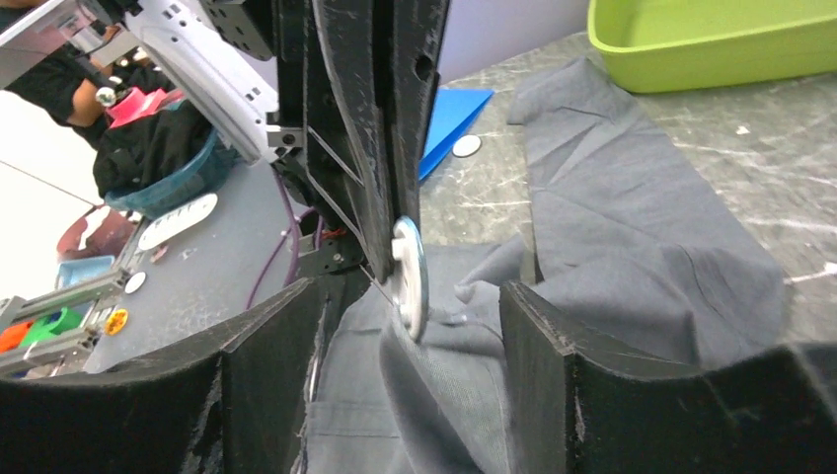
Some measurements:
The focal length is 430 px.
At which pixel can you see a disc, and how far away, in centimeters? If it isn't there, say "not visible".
(410, 277), 14.7 centimeters

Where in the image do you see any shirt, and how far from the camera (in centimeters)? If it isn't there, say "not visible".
(632, 238), 41.8 centimeters

